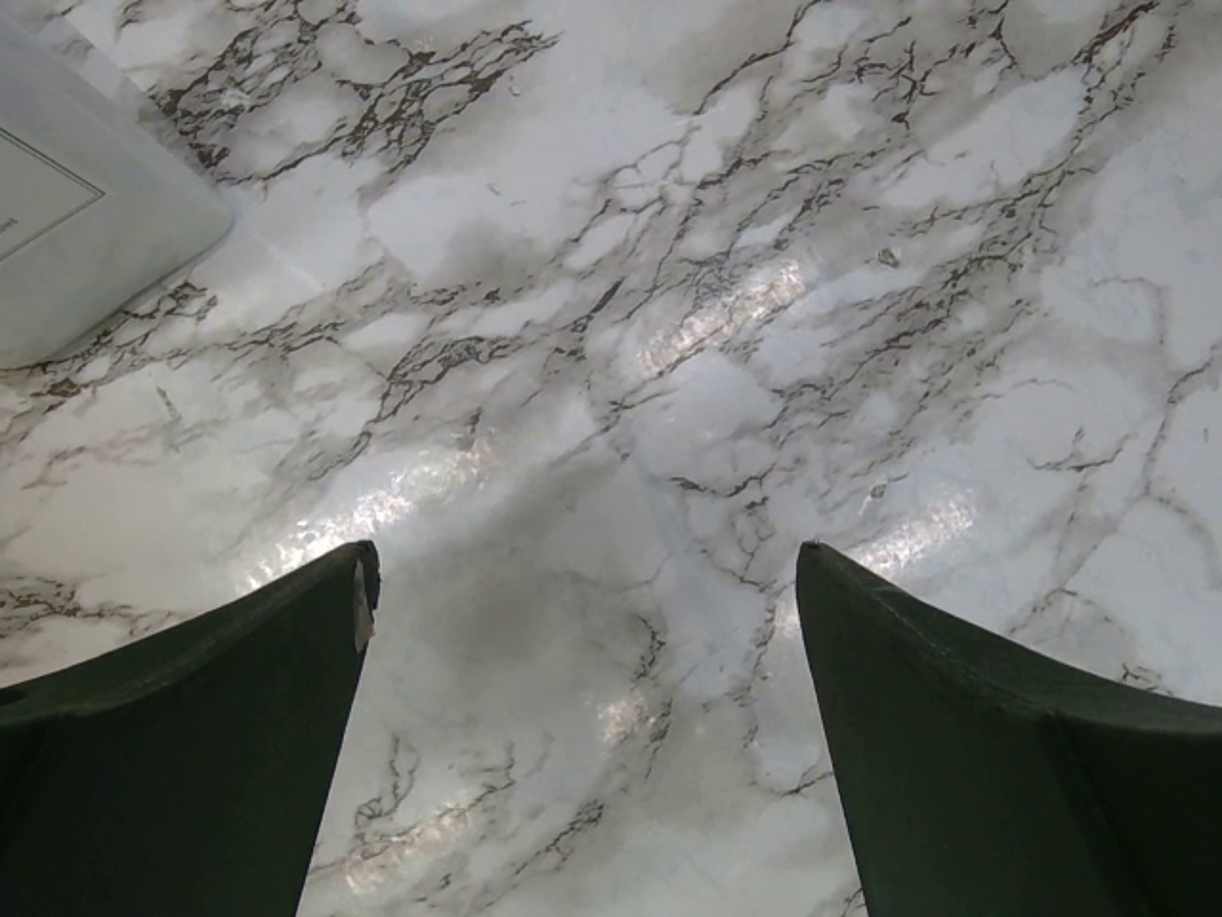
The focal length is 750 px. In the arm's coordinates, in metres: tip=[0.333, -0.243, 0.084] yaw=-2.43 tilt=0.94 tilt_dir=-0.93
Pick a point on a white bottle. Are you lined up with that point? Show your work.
White bottle: at (104, 211)
Spot straight below the gripper: (574, 546)
Error right in the image ≈ -0.106 m
Error up in the image ≈ 0.077 m
Image right, in the arm's axes = (cos(yaw), sin(yaw)) = (cos(-2.43), sin(-2.43)) = (-0.757, -0.653)
Image up, in the arm's axes = (-sin(yaw), cos(yaw)) = (0.653, -0.757)
Move = error right × image right + error up × image up = -0.106 × (-0.757, -0.653) + 0.077 × (0.653, -0.757) = (0.131, 0.011) m
Goal = tip + move = (0.333, -0.243) + (0.131, 0.011) = (0.464, -0.232) m
Length of the move = √(0.131² + 0.011²) = 0.131 m
Lined up (within 0.02 m)? 0.131 ≥ 0.02, so no
